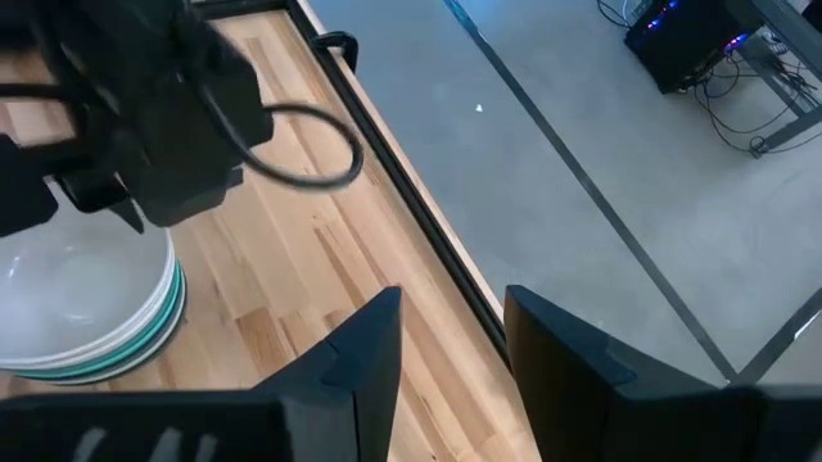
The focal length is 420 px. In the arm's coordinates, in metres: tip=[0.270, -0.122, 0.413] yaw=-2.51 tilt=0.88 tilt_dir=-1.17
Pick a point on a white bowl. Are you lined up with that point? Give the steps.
White bowl: pixel (84, 268)
Where the gripper would land, going straight down: (328, 420)
Error right in the picture ≈ -0.230 m
Error up in the picture ≈ 0.106 m
Picture right, in the arm's axes = (cos(yaw), sin(yaw)) = (cos(-2.51), sin(-2.51)) = (-0.807, -0.590)
Picture up, in the arm's axes = (-sin(yaw), cos(yaw)) = (0.590, -0.807)
Move = error right × picture right + error up × picture up = -0.230 × (-0.807, -0.590) + 0.106 × (0.590, -0.807) = (0.248, 0.050) m
Target = tip + move = (0.270, -0.122) + (0.248, 0.050) = (0.518, -0.072) m
Length of the move = √(0.248² + 0.050²) = 0.253 m
Lined up (within 0.02 m)? 0.253 ≥ 0.02, so no
